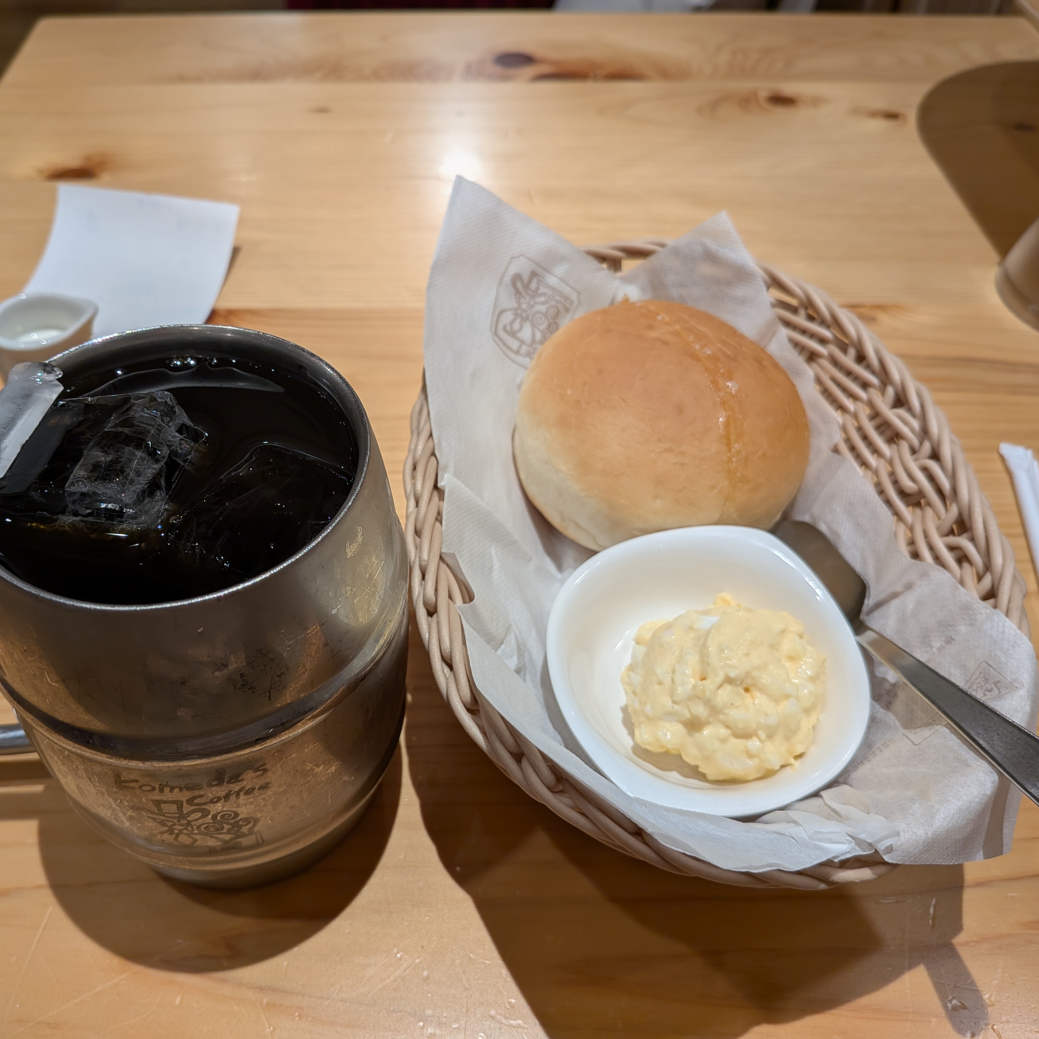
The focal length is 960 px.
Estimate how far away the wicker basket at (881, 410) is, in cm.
29.3
